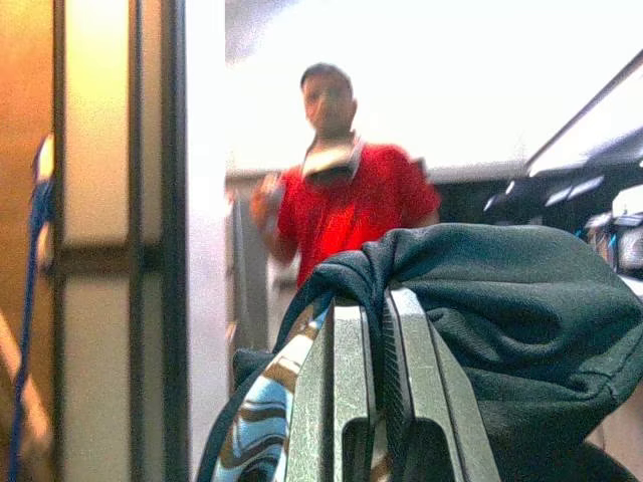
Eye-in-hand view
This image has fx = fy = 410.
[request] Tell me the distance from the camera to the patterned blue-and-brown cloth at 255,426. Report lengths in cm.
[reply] 8.5cm.
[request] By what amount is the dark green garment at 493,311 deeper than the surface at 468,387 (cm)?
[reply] 3.1cm.
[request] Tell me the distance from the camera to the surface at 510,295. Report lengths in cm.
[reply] 10.6cm.
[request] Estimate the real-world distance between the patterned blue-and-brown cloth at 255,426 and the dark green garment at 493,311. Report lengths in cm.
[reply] 6.5cm.
